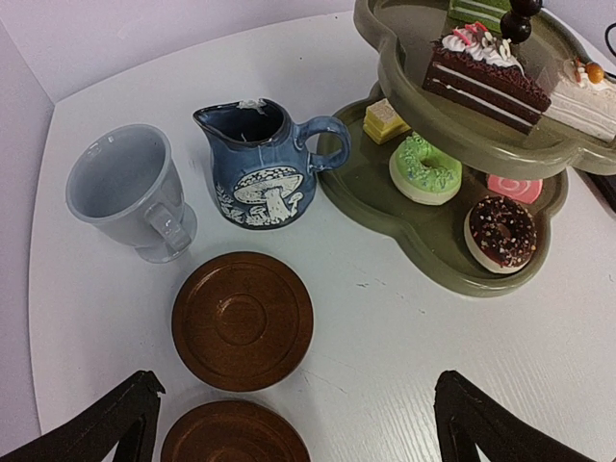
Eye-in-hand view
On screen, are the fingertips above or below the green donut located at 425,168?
Below

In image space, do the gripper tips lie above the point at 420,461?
Yes

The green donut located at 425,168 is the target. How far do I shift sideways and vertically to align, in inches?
Right 4.2 in, up 0.8 in

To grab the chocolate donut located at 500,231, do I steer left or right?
Right

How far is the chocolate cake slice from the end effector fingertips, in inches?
6.8 in

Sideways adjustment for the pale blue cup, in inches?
Left 5.4 in

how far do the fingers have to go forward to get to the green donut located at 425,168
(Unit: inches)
7.7 in

